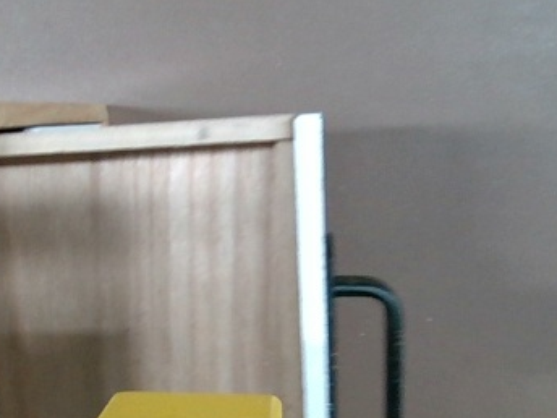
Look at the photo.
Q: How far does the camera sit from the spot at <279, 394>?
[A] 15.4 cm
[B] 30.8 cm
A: B
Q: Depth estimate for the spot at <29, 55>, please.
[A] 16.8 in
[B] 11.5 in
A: A
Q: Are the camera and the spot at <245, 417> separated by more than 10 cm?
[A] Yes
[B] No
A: A
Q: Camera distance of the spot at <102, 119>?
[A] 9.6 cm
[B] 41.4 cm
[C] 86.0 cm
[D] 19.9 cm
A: B
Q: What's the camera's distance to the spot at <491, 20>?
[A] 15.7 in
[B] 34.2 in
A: A
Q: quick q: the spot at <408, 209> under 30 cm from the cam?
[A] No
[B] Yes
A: A
